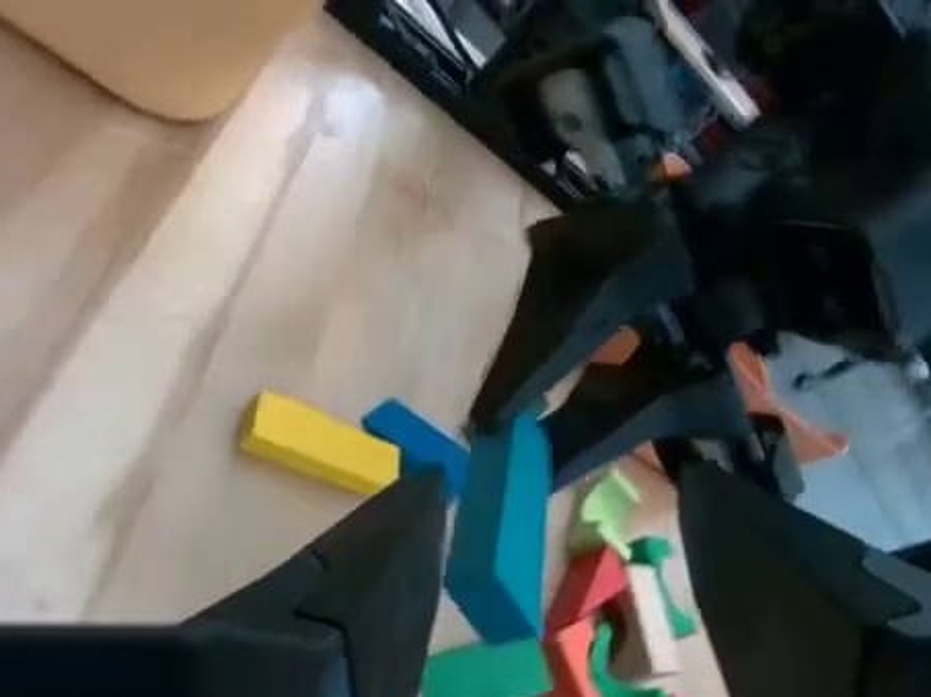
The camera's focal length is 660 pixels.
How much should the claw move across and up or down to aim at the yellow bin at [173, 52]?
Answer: The move is 16.5 centimeters left and 8.9 centimeters up.
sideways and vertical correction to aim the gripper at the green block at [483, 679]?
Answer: The offset is 1.4 centimeters left and 17.8 centimeters down.
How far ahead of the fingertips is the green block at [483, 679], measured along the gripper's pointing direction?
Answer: That'd be 13.4 centimeters.
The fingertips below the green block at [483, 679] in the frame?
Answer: No.
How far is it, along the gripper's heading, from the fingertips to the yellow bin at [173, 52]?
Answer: Approx. 25.7 centimeters.
